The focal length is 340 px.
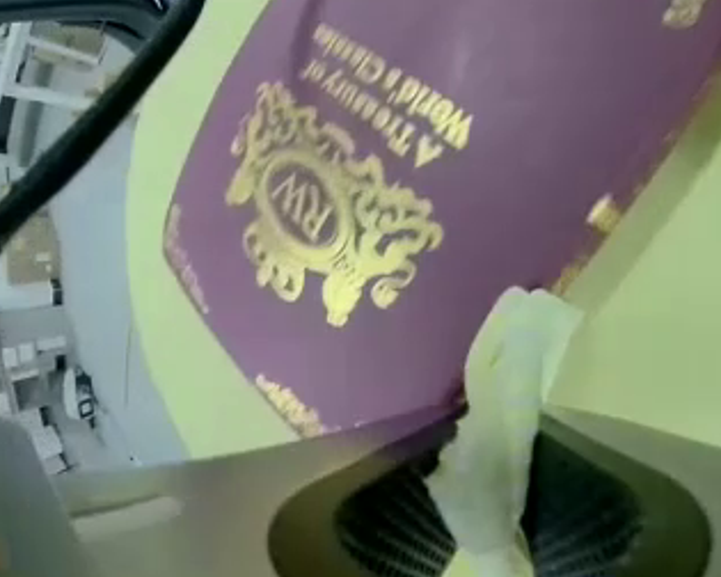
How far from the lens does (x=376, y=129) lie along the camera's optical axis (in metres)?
0.117

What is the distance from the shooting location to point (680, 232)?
3.59 inches

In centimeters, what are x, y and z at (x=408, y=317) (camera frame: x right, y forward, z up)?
(1.6, 12.1, -1.0)

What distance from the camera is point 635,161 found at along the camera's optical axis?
6.9cm

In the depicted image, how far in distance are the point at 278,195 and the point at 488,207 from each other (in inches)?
3.70

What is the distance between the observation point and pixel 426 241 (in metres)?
0.114

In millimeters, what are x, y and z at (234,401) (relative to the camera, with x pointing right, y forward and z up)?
(-91, 256, -79)

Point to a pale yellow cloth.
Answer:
[502,410]

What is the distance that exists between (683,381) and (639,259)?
57 millimetres

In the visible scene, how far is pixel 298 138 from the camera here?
142 millimetres

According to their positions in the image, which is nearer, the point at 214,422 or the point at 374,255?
the point at 374,255

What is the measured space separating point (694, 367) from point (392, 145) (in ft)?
0.490

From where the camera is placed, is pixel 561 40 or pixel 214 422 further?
pixel 214 422

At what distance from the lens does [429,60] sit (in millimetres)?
101

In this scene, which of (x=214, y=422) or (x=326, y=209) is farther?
(x=214, y=422)

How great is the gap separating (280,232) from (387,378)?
0.246 ft

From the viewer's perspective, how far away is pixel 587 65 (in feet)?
0.233

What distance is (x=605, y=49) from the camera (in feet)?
0.218
